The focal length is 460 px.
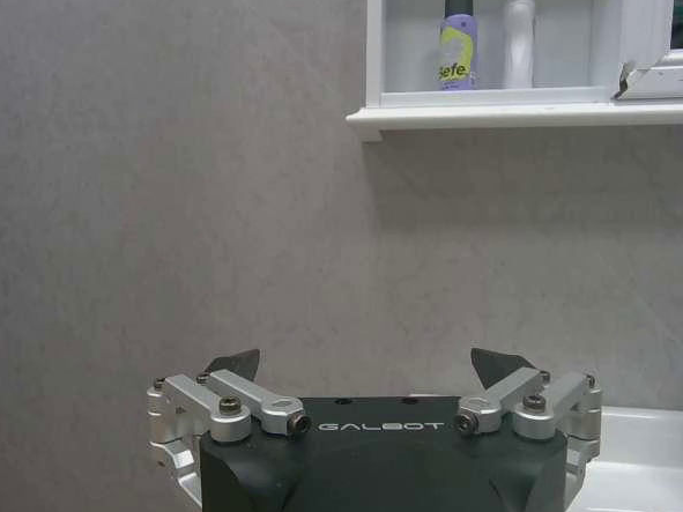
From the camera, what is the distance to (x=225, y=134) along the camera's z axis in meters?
0.68

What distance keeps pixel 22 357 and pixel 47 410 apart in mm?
103

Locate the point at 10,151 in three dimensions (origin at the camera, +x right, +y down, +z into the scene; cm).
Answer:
(-55.3, -17.4, 75.0)

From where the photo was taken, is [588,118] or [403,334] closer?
[588,118]

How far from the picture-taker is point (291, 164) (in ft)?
2.19

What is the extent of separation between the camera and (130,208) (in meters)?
0.72

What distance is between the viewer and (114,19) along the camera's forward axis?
69.8 centimetres

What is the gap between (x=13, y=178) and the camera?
0.75 meters

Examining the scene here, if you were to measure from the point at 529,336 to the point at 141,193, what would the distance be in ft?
2.04

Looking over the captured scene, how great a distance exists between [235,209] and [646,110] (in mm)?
538

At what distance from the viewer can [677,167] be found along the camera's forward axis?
574mm

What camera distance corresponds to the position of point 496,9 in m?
0.60

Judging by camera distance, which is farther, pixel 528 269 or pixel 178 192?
pixel 178 192

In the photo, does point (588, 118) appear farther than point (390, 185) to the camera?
No

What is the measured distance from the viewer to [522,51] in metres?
0.54

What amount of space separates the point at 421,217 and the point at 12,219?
0.68 m

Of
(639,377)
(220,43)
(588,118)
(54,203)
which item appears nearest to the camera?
(588,118)

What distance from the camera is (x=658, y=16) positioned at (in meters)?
0.47

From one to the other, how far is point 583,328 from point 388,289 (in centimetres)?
27.0

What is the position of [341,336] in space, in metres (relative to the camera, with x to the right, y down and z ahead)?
(0.000, 0.121, 0.676)

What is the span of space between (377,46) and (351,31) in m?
0.12

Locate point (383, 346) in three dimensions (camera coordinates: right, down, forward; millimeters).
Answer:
(61, 133, 666)

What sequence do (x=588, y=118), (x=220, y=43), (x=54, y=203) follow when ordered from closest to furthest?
(x=588, y=118) < (x=220, y=43) < (x=54, y=203)
